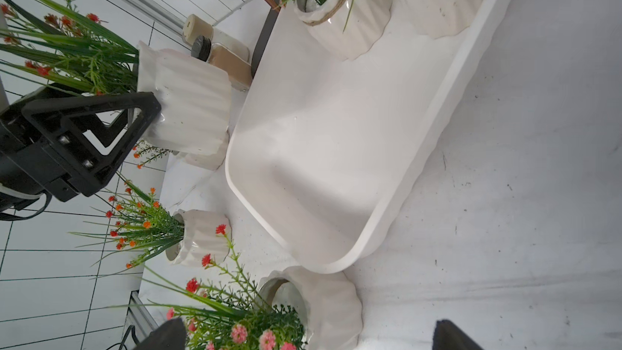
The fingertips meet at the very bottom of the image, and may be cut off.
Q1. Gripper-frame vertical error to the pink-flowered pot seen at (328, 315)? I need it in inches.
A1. Go 4.1 in down.

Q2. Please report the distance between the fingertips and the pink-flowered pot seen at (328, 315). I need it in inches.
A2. That's about 5.4 in.

